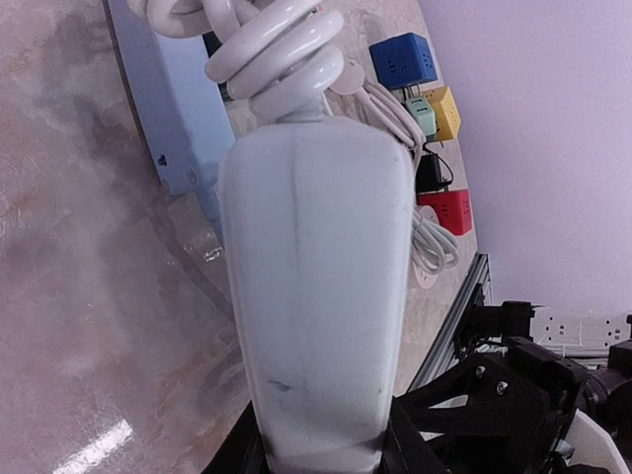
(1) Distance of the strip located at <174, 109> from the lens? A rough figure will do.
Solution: 148 mm.
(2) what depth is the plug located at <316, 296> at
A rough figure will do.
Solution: 62 mm.
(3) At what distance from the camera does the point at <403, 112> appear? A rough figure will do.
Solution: 319 mm.
